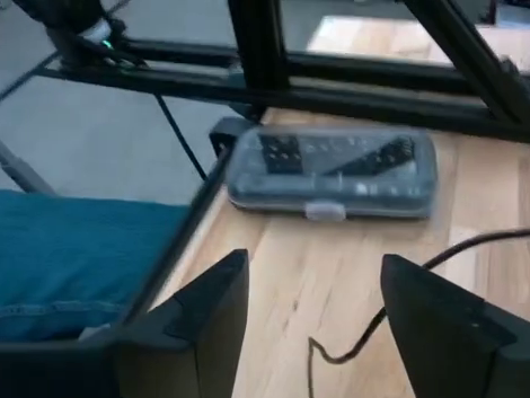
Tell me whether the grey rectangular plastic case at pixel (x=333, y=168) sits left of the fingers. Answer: nope
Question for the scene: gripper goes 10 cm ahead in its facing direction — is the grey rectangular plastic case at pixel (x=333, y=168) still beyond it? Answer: yep
